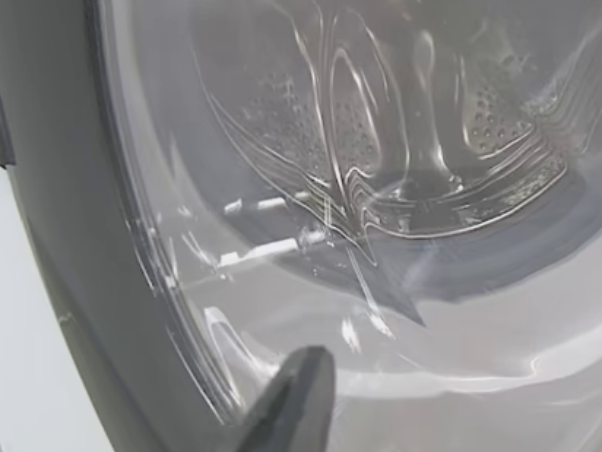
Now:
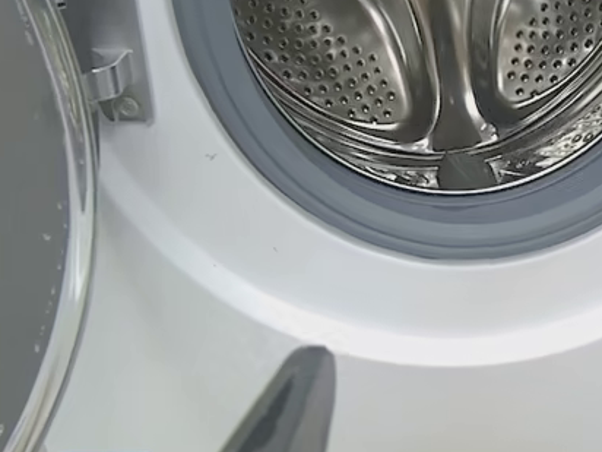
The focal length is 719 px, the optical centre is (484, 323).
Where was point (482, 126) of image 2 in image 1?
[450, 178]
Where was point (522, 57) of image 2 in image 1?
[485, 113]
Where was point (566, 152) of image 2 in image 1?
[521, 200]
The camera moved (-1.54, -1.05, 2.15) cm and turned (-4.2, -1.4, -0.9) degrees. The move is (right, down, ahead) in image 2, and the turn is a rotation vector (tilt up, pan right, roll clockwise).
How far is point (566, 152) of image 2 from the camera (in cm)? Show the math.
In image 1: (521, 200)
Lens distortion: small
Corrected for the turn = (521, 200) rotated by (4.2, 1.4, 0.9) degrees = (542, 145)
Parallax in x = 542 - 566 = -24 px
Pixels from centre = 542 - 484 = 58 px
Depth = (focal length × move right - pixels from centre × move ahead) / parallax = (719 × (-1.54) - 58 × 2.15) / (-24) = (-1107.26 - 124.7) / (-24) = -1231.96 / (-24) = 51.3 cm
